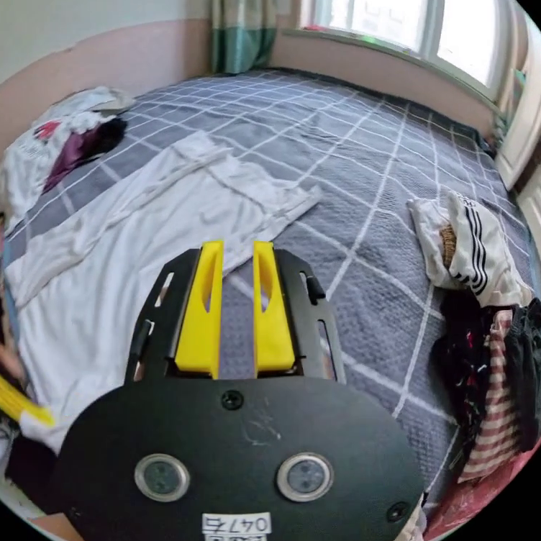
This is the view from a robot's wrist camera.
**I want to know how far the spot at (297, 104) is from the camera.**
about 65.7 centimetres

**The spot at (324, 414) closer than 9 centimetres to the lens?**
yes

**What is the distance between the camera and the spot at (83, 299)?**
about 23.7 centimetres

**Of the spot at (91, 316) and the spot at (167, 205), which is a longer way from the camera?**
the spot at (167, 205)

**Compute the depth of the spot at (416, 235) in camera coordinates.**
about 35.3 centimetres

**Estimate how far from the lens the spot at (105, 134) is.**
about 41.1 centimetres

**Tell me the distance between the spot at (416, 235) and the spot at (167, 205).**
about 50.5 centimetres

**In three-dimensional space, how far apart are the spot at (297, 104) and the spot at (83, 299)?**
about 95.0 centimetres

